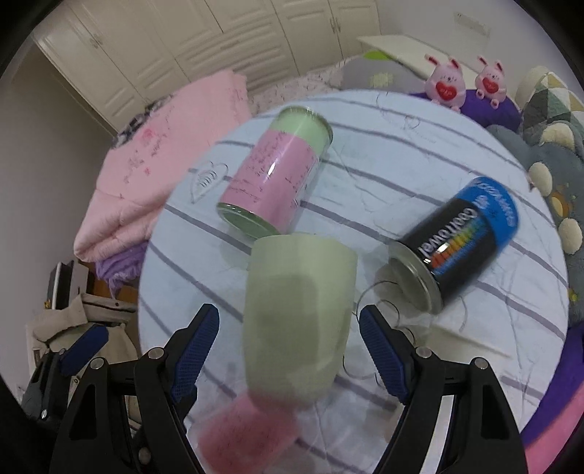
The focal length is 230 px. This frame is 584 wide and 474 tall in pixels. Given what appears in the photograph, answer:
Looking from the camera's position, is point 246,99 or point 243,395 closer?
point 243,395

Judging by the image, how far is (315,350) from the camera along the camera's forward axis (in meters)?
0.123

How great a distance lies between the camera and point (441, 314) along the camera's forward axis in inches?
5.83

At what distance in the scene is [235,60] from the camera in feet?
3.851

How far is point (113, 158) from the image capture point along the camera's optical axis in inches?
34.68

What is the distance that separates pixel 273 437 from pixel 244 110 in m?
1.017

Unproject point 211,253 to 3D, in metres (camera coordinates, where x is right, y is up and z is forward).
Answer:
(-0.083, -0.003, 0.237)

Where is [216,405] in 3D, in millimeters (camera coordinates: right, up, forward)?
(-69, -150, 170)

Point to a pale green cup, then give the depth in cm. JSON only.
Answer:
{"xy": [295, 313], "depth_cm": 12.5}

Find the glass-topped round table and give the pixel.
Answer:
(383, 153)

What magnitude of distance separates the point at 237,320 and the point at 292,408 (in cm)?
9.6

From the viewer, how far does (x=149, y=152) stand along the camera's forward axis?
722 mm

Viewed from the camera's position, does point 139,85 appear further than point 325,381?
Yes

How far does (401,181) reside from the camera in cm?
20.4

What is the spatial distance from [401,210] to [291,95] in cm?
117.5

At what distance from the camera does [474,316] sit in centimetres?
13.6

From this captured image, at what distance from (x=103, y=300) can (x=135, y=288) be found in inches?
18.83

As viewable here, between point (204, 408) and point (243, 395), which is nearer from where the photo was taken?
point (243, 395)

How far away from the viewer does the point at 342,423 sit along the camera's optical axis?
138 mm
